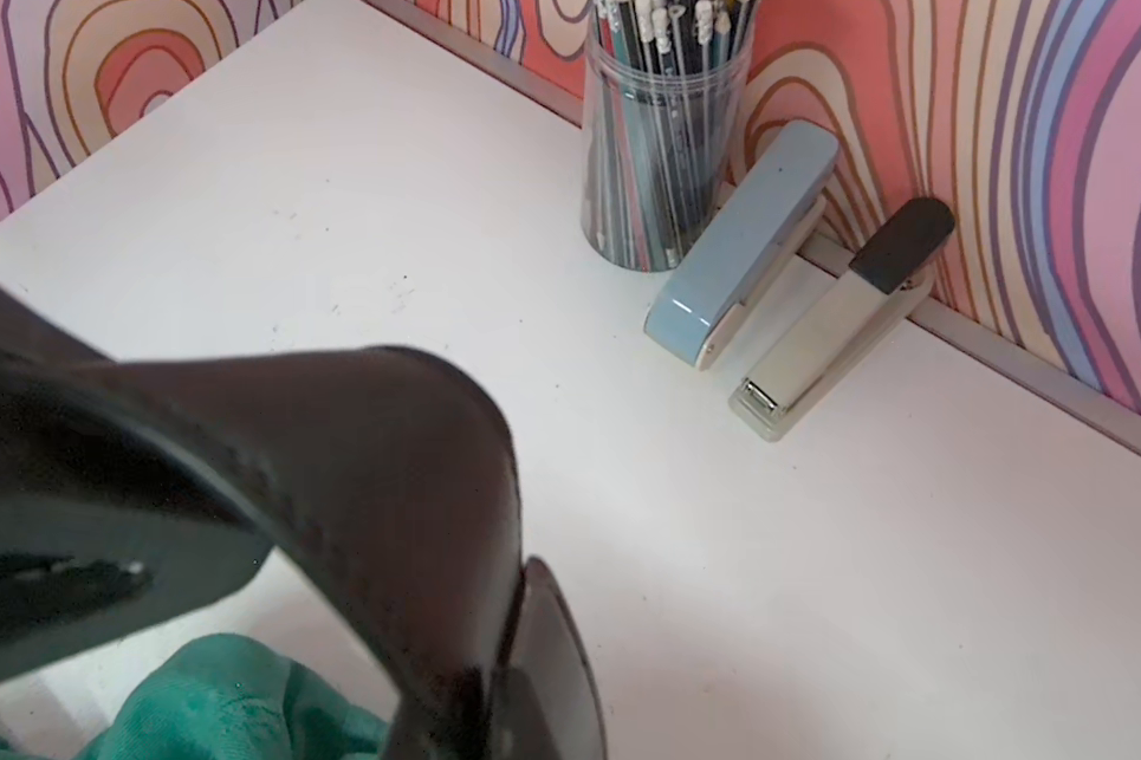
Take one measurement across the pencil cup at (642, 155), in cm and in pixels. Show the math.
Physical size ≈ 7.6 cm
Edge pixels: (587, 149), (721, 165)
Apparent size = √((721 − 587)² + (165 − 149)²) = 135 px
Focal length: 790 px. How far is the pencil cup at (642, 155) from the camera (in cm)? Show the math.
Depth = focal length × physical size / apparent size = 790 × 7.6 / 135 = 44.5 cm
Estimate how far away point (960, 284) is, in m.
0.482
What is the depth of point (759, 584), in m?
0.396
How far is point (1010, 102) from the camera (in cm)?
40.3
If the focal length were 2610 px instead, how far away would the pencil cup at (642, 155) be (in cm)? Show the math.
Depth = focal length × physical size / apparent size = 2610 × 7.6 / 135 = 146.9 cm
